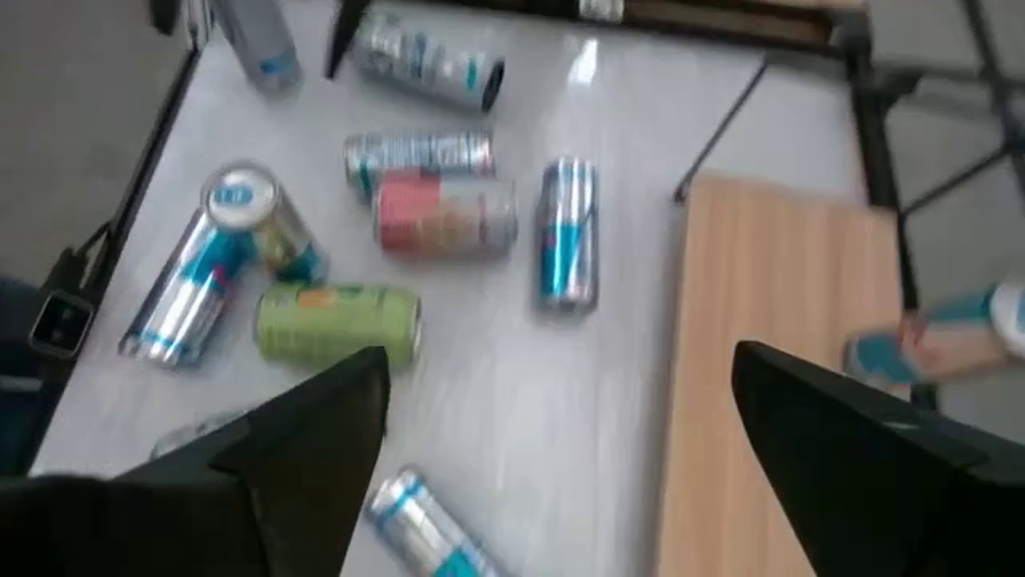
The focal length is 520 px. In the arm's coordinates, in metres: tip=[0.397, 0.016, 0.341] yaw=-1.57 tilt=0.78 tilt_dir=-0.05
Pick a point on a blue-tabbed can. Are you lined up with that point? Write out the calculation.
Blue-tabbed can: pixel (176, 318)
Where the gripper would land, going straight down: (500, 480)
Error right in the image: about -0.256 m
Error up in the image: about 0.113 m
Image right, in the arm's axes = (cos(yaw), sin(yaw)) = (cos(-1.57), sin(-1.57)) = (0.001, -1.000)
Image up, in the arm's axes = (-sin(yaw), cos(yaw)) = (1.000, 0.001)
Move = error right * image right + error up * image up = -0.256 * (0.001, -1.000) + 0.113 * (1.000, 0.001) = (0.113, 0.256) m
Target = tip + move = (0.397, 0.016) + (0.113, 0.256) = (0.510, 0.272) m
Distance to move = sqrt(0.113^2 + 0.256^2) = 0.280 m
Lined up (within 0.02 m)? 0.280 >= 0.02, so no
